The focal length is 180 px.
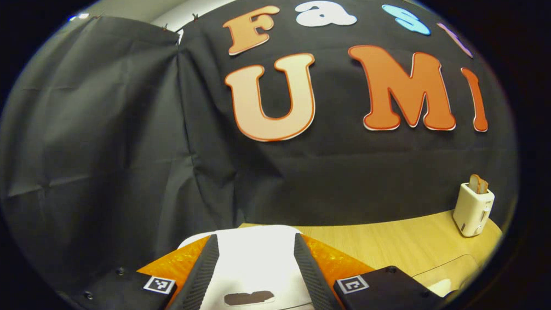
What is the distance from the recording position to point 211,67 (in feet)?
1.530

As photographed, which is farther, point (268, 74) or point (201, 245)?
point (268, 74)

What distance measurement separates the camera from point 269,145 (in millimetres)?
425

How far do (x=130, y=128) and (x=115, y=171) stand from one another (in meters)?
0.145

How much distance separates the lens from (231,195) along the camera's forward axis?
525 millimetres

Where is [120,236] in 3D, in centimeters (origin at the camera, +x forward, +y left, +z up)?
(29.7, 43.6, -25.9)

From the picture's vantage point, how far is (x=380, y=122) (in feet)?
1.020

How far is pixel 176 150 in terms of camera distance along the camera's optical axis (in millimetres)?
488

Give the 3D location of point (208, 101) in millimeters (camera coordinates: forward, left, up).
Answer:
(496, 202, 196)

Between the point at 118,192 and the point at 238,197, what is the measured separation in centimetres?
37.3

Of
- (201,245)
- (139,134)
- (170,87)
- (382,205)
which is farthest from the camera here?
(170,87)

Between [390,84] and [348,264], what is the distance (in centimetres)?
37.2

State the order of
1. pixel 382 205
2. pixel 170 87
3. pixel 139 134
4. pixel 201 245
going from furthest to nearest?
pixel 170 87 > pixel 139 134 > pixel 382 205 > pixel 201 245

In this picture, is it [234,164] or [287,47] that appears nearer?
[287,47]

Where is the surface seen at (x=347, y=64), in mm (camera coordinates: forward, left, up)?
(324, -168, 231)

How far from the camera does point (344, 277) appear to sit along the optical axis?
7.2 cm

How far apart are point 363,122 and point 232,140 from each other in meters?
0.347

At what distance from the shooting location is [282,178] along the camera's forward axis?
42.1 centimetres

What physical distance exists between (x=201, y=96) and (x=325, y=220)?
54.0 cm

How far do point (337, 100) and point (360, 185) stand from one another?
0.211 metres

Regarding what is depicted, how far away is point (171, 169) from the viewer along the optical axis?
0.468 meters

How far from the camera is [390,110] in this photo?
0.297 meters

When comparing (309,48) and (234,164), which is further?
(234,164)
